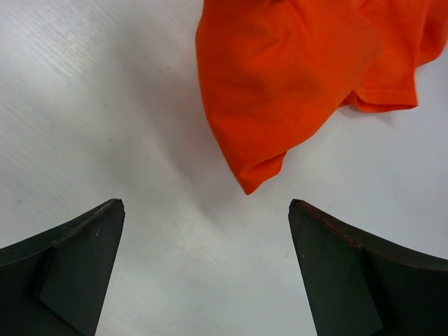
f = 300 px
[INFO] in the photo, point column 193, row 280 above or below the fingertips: below
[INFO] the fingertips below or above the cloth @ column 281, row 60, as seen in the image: below
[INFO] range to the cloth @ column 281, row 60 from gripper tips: 3.3 inches
